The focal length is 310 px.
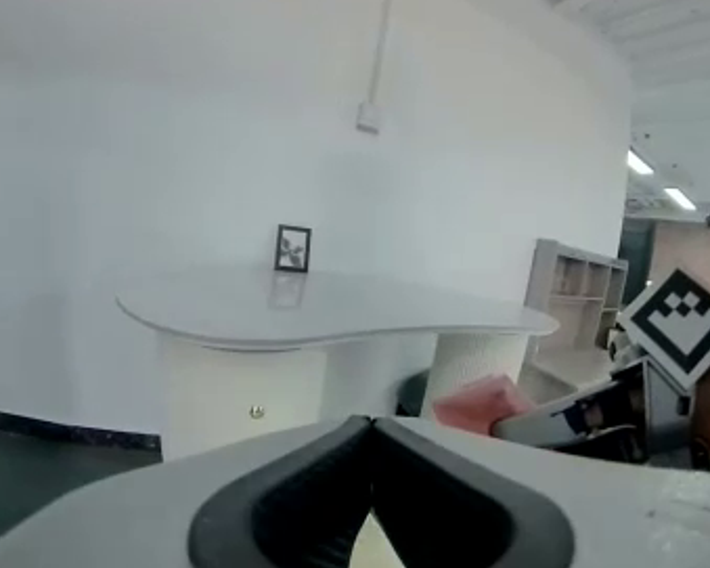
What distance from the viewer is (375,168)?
3.635ft

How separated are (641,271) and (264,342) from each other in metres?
2.777

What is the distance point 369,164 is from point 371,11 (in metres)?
0.622

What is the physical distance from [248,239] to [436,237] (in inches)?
28.80

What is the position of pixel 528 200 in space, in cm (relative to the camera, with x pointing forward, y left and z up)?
(140.9, -86.4, 41.1)

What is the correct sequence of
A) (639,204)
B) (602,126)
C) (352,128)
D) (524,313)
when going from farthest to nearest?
(639,204) > (602,126) > (352,128) > (524,313)

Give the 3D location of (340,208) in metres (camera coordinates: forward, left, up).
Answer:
(1.092, 0.053, 0.267)

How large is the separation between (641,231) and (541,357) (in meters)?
1.548

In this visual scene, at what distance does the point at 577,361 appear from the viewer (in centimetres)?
147.8

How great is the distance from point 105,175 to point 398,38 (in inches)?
45.62

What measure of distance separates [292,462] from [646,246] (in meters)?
2.920

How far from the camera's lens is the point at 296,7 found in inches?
34.59

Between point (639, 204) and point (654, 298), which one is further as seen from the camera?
point (639, 204)

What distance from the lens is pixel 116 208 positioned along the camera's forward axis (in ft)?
2.761

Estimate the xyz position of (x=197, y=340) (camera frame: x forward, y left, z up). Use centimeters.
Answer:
(43.7, 23.0, -8.5)

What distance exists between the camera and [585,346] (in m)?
1.709

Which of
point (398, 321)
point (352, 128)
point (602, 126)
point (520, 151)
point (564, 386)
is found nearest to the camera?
point (398, 321)

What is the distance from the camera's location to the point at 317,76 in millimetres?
965

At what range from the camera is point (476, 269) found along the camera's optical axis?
4.473 feet

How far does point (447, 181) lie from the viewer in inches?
48.13

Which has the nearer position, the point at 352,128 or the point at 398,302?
the point at 398,302

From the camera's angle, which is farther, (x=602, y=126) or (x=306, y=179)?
(x=602, y=126)

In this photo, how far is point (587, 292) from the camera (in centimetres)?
167.4
